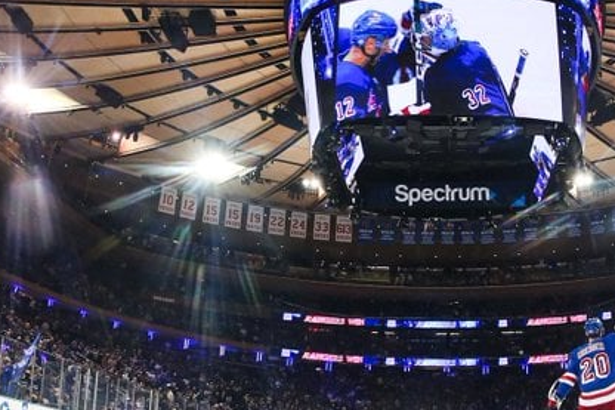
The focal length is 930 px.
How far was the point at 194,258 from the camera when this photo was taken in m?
38.1

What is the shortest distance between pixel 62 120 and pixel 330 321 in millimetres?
19433

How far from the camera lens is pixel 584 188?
29410mm

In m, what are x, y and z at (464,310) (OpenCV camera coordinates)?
(7.27, 4.83, 42.57)

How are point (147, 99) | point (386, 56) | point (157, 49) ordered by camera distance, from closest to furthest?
point (386, 56) < point (157, 49) < point (147, 99)

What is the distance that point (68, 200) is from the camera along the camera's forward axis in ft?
107

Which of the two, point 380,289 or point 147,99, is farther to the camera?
point 380,289

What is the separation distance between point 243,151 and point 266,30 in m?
7.27

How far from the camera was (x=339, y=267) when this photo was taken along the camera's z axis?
40.3 meters

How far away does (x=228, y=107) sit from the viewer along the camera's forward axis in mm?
20694

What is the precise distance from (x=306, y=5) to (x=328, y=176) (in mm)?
2526

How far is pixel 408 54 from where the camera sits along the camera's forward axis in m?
12.1

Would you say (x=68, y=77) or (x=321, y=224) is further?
(x=321, y=224)

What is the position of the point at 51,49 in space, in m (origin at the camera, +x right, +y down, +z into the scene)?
(-5.01, -3.08, 18.77)

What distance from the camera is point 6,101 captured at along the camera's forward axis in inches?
889

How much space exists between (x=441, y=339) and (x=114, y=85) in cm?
2636

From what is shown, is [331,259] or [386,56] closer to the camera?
[386,56]

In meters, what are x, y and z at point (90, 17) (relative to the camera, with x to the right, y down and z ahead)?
(-3.90, -3.42, 17.19)

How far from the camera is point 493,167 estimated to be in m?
12.9

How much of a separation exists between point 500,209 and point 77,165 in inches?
806

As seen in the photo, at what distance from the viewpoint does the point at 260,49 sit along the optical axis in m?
17.1

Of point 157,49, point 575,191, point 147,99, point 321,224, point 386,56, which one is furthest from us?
point 321,224

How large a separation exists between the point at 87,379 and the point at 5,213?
11914 millimetres
